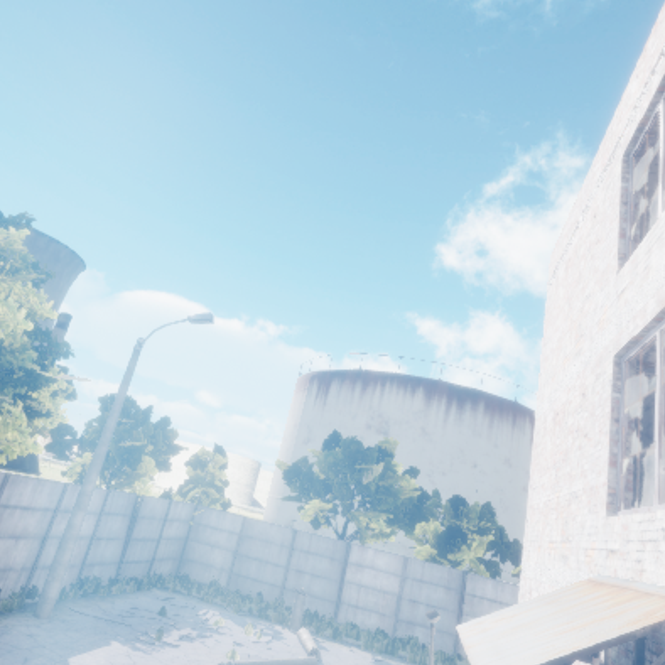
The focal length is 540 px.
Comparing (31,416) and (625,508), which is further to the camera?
(31,416)

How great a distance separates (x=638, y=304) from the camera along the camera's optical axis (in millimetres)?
6989

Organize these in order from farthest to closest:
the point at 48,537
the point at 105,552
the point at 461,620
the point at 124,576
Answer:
the point at 461,620 → the point at 124,576 → the point at 105,552 → the point at 48,537

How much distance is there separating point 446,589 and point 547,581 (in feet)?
62.0

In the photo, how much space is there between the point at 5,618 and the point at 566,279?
57.4ft

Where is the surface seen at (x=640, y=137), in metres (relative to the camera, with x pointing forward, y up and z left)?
(8.40, 3.03, -4.77)

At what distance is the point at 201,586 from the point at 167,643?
10215mm

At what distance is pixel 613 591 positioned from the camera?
5.70 meters

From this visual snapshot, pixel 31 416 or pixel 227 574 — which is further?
pixel 227 574

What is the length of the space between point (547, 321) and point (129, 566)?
2055 cm

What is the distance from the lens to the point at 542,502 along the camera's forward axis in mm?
11089

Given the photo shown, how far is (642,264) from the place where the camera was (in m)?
7.09

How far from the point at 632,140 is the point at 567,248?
13.4ft

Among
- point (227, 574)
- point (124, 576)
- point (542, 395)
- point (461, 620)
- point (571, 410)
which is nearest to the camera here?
point (571, 410)

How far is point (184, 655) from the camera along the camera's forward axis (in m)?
16.0

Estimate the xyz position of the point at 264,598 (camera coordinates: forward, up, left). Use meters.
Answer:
(27.73, -13.50, 3.50)

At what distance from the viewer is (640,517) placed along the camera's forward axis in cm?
593

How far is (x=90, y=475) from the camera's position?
17403 mm

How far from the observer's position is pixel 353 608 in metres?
27.0

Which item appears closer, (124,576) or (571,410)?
(571,410)

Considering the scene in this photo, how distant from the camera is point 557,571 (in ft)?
29.8

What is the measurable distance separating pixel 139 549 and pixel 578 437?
2164cm

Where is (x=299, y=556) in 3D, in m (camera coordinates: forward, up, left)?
(28.07, -11.50, 1.72)
